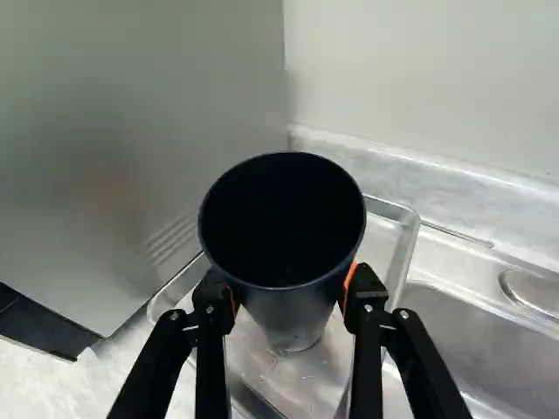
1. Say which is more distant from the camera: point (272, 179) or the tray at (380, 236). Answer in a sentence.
Seen from the camera, of point (272, 179) and the tray at (380, 236) the further one is the tray at (380, 236).
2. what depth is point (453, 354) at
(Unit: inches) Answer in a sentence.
Relative to the camera, point (453, 354) sits at a depth of 9.4 inches.
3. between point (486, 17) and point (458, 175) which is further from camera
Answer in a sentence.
In this photo, of point (486, 17) and point (458, 175), the more distant one is point (458, 175).
